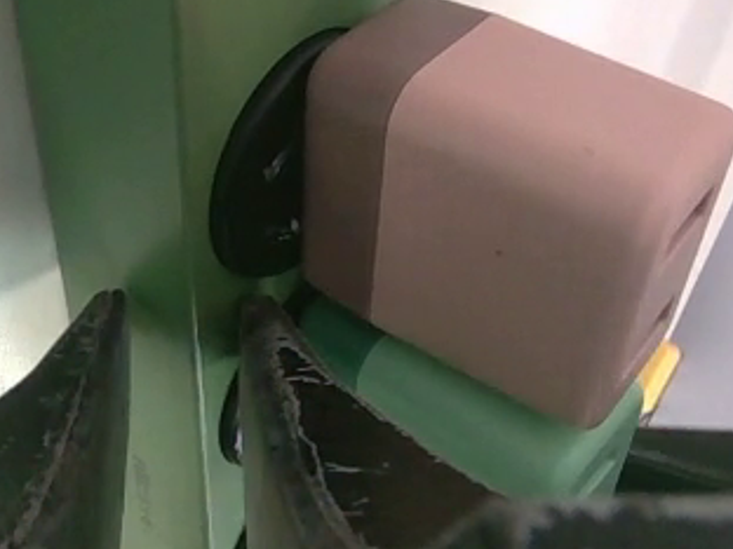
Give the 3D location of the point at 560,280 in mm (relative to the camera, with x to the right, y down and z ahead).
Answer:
(21, 0, 117)

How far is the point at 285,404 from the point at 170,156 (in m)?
0.04

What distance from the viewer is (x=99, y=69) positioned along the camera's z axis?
115 mm

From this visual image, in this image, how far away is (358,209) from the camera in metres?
0.13

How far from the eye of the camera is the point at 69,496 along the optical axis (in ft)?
0.25

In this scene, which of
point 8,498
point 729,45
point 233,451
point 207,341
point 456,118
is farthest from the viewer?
point 729,45

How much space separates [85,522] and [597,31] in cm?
26.4

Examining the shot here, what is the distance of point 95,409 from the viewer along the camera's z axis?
9.6 cm

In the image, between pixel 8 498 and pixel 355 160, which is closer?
pixel 8 498

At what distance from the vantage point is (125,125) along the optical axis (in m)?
0.12

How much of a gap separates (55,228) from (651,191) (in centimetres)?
8.0

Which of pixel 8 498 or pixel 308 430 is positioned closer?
pixel 8 498

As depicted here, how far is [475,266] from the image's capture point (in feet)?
0.41

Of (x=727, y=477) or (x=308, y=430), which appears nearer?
(x=308, y=430)

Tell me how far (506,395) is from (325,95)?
44mm

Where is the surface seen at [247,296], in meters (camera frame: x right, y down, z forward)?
(-0.017, 0.003, 0.138)

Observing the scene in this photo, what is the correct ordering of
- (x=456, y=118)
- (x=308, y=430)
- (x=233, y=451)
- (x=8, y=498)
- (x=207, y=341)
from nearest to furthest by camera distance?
(x=8, y=498) < (x=308, y=430) < (x=456, y=118) < (x=207, y=341) < (x=233, y=451)

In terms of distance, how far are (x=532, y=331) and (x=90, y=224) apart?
2.34 inches

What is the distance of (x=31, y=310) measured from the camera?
15.1 cm

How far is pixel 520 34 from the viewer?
0.422ft

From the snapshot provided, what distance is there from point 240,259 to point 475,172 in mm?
34

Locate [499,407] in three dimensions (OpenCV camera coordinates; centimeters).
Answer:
(1.7, 1.7, 13.9)

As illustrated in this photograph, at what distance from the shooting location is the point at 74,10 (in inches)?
4.42
